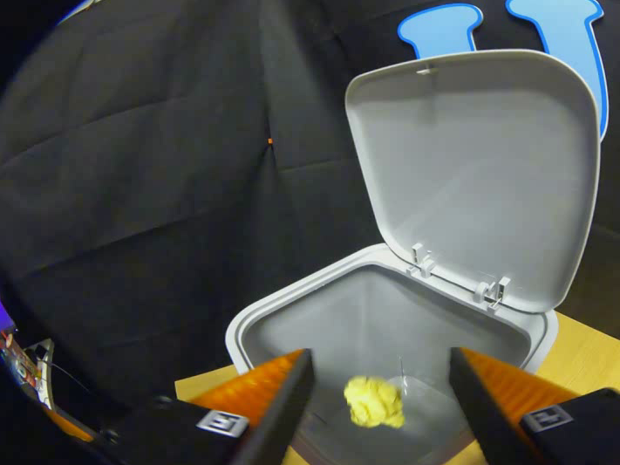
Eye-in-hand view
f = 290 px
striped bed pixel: striped bed not visible
